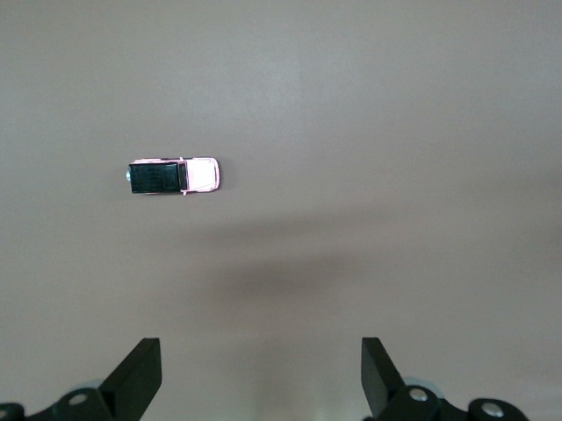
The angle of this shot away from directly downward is 11°.
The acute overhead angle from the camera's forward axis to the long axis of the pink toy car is 88°.
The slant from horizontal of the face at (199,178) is 15°.
